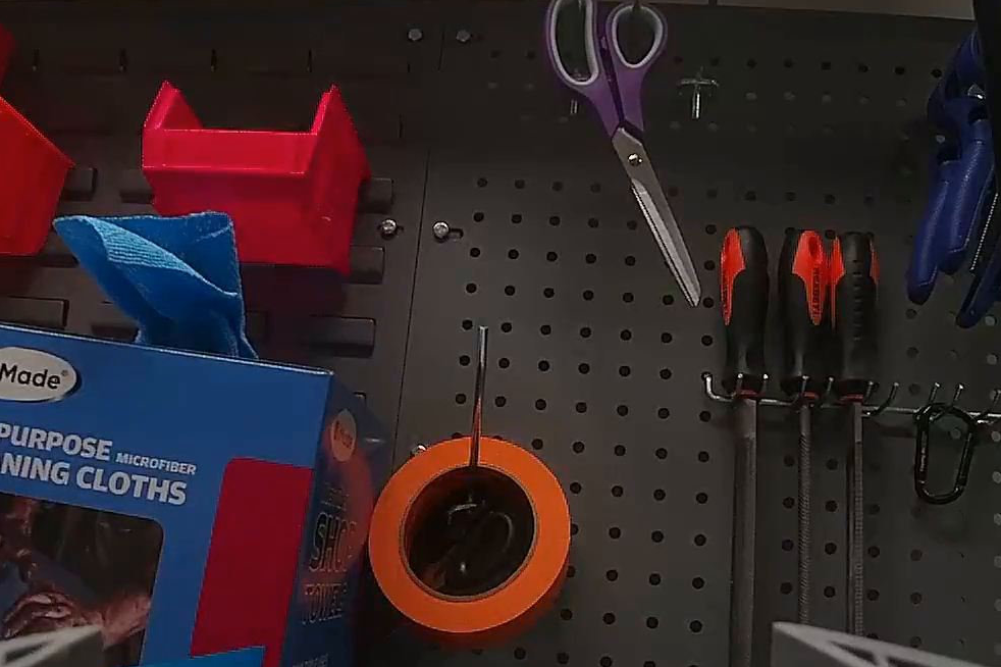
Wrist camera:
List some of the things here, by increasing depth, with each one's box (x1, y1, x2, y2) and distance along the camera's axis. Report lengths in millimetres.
- blue cloth: [53, 212, 257, 360]; 452 mm
- red plastic bin: [142, 83, 369, 272]; 550 mm
- orange tape roll: [368, 438, 571, 648]; 566 mm
- screwdriver: [779, 229, 831, 625]; 590 mm
- screwdriver: [831, 232, 880, 635]; 591 mm

